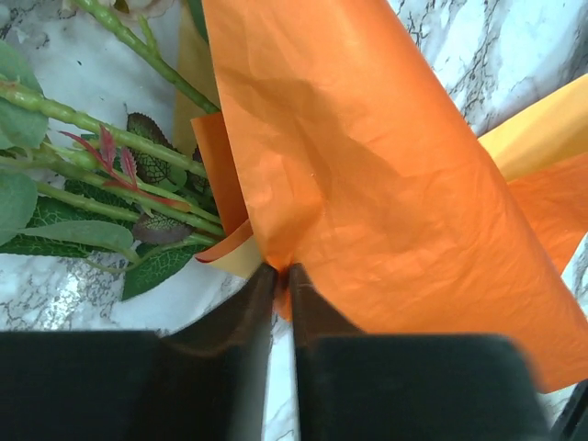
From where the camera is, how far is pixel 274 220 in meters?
0.12

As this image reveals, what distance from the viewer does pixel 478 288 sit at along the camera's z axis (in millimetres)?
167

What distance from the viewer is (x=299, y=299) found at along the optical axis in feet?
0.33

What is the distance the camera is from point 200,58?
16.6 cm

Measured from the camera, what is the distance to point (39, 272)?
0.518 ft

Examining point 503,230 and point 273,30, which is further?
point 503,230

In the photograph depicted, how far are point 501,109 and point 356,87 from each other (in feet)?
0.58

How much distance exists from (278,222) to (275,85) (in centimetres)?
4.5

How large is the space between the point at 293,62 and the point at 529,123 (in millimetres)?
199

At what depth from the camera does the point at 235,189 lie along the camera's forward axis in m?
0.15

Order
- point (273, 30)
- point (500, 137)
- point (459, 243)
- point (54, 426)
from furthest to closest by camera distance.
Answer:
point (500, 137) > point (459, 243) > point (273, 30) > point (54, 426)

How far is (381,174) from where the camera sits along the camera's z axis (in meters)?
0.13

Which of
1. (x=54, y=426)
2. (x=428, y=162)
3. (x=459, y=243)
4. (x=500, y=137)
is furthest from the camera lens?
(x=500, y=137)

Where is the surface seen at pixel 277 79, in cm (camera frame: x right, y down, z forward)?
(-0.6, -4.5, 11.0)

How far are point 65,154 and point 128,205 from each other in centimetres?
3.1

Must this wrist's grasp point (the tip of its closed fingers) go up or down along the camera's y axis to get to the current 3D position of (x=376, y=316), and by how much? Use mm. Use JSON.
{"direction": "down", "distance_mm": 22}

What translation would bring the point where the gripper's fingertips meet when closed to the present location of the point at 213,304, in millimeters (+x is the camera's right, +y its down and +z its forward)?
(-37, 23, 39)

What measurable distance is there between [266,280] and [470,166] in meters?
0.09

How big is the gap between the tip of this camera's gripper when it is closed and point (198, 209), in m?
0.04

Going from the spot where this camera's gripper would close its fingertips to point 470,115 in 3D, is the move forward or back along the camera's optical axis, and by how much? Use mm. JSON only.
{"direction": "forward", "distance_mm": 81}

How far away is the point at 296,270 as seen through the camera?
0.13m

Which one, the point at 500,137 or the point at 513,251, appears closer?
the point at 513,251

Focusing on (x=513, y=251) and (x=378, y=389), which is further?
(x=513, y=251)

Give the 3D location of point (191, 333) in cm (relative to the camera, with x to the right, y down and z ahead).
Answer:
(-2.2, 2.3, 7.6)

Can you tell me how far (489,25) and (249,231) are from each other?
0.21 metres

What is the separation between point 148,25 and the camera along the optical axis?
158 mm

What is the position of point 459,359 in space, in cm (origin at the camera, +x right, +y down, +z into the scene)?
(1.5, 1.2, 3.2)
